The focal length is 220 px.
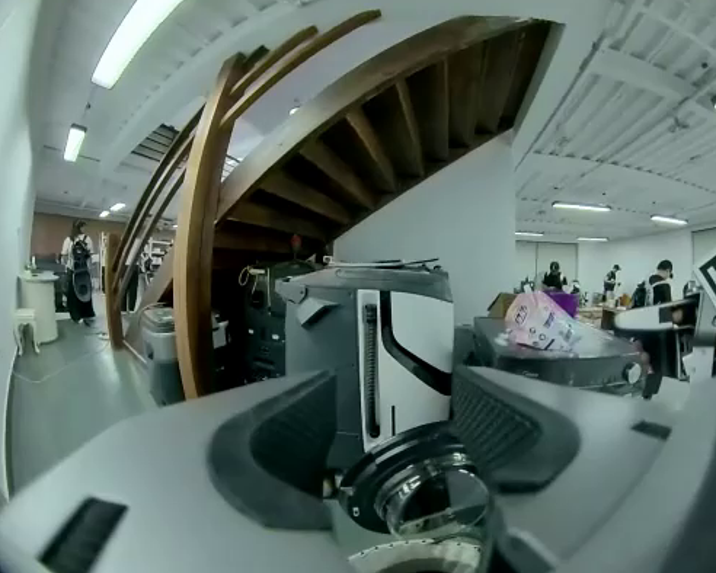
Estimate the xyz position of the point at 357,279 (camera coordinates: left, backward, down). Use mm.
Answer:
(3, -762, -22)

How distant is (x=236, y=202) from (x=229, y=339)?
1032mm

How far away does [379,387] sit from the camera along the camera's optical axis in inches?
29.52

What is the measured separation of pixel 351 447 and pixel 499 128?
260.1 cm

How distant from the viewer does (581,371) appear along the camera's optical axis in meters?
0.43

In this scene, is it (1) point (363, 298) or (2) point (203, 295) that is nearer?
(1) point (363, 298)

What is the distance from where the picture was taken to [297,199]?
1301mm

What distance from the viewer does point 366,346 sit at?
74.9 cm

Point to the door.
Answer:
[415,489]

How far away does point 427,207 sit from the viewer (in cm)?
184.3

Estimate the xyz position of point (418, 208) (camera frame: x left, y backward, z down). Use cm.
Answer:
(-54.4, -186.8, -71.4)

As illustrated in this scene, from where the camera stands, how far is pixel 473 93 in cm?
93.8

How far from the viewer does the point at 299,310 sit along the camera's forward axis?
0.79 m

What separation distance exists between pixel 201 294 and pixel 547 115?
8.676 ft

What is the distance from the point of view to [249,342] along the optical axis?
161.1cm

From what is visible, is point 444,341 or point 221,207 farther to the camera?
point 221,207

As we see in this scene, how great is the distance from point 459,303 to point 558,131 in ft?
6.97

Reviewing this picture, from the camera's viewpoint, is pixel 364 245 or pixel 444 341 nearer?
pixel 444 341

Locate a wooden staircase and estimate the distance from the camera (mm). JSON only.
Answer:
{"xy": [204, 250], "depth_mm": 1051}
